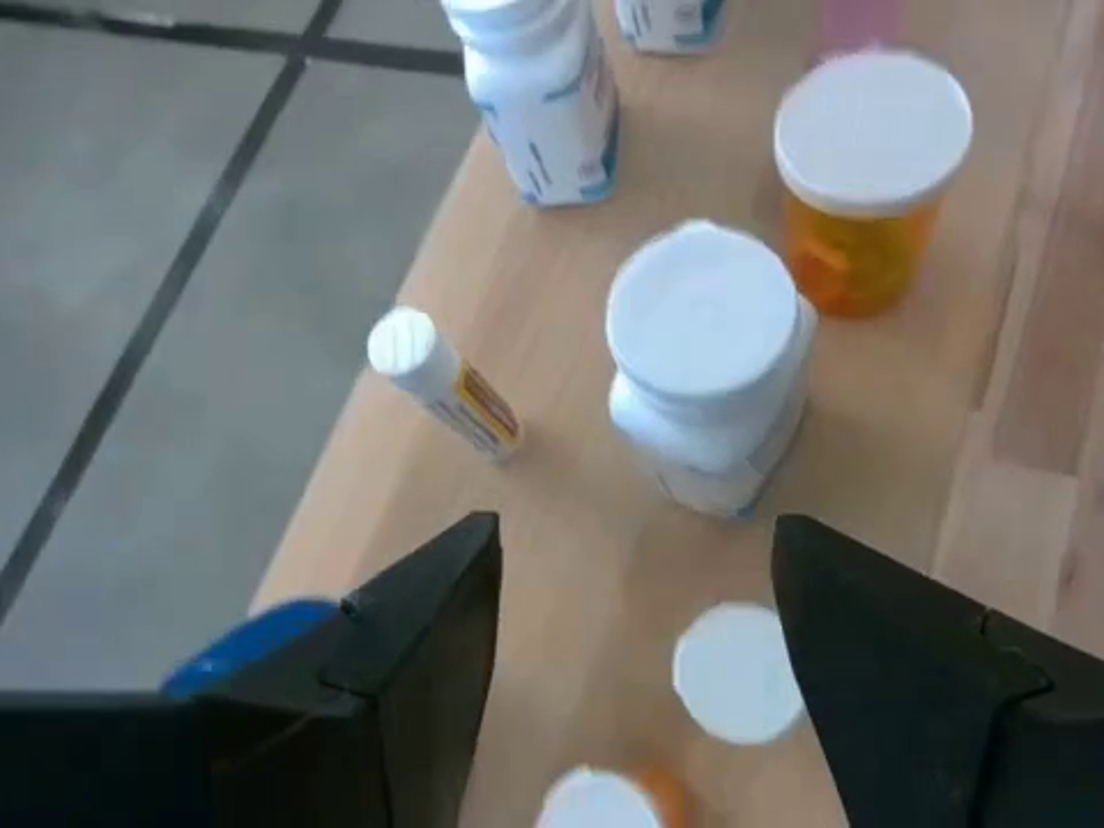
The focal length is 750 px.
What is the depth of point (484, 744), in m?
0.214
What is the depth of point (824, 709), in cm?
8.9
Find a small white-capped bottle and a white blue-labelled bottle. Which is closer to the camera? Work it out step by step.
Small white-capped bottle: at (412, 357), depth ≈ 18.3 cm
White blue-labelled bottle: at (541, 81), depth ≈ 22.6 cm
Compare the depths: 18.3 < 22.6
Closer to the camera: small white-capped bottle
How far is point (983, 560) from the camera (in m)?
0.334
